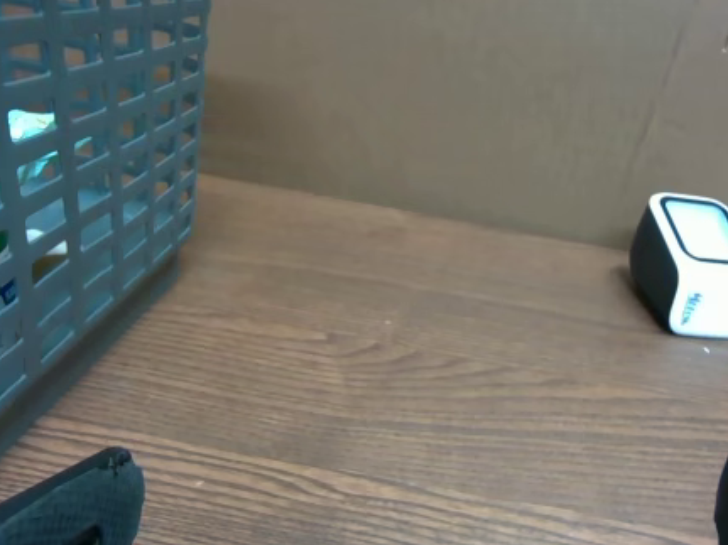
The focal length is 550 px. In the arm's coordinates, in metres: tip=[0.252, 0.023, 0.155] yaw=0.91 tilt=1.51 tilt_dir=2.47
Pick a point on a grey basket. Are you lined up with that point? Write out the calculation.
Grey basket: at (58, 292)
Going straight down, the gripper lands: below the image
Offset right in the image ≈ -0.165 m
Offset up in the image ≈ 0.164 m
Image right, in the arm's axes = (cos(yaw), sin(yaw)) = (cos(0.91), sin(0.91)) = (0.614, 0.790)
Image up, in the arm's axes = (-sin(yaw), cos(yaw)) = (-0.790, 0.614)
Move = offset right * image right + offset up * image up = -0.165 * (0.614, 0.790) + 0.164 * (-0.790, 0.614) = (-0.231, -0.030) m
Goal = tip + move = (0.252, 0.023) + (-0.231, -0.030) = (0.021, -0.007) m
Length of the move = sqrt((-0.231)^2 + (-0.030)^2) = 0.233 m
Lined up (within 0.02 m)? 0.233 >= 0.02, so no
